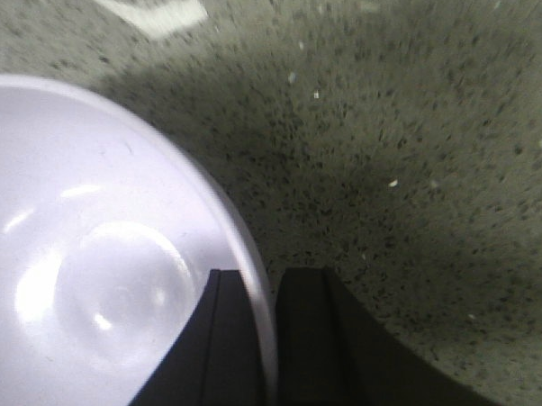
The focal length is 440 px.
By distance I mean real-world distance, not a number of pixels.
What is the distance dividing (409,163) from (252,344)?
10.4cm

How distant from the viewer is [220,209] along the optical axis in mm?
100

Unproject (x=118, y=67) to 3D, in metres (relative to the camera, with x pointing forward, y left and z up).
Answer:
(0.181, 0.062, 0.055)

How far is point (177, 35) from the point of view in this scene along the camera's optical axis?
17.7 cm

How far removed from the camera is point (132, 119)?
4.40 inches

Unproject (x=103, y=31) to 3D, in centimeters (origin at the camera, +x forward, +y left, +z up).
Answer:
(18.1, 6.8, 7.0)

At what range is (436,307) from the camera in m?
0.162

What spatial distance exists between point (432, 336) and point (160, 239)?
0.101m

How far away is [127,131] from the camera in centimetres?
12.9

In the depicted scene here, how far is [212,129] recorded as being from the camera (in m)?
0.174

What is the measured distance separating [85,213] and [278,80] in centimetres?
8.6

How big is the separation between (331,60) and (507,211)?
8.3cm

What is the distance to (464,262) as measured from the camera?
16.0 cm

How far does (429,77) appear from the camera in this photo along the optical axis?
0.163m

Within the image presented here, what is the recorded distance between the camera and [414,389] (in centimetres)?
6.9

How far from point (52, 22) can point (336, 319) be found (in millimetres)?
170

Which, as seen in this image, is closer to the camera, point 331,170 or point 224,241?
point 224,241

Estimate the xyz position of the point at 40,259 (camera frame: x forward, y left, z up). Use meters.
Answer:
(0.160, 0.081, -0.020)

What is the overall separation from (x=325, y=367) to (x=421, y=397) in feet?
0.068

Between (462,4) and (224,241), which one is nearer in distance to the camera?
(224,241)

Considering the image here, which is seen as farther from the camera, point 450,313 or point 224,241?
point 450,313
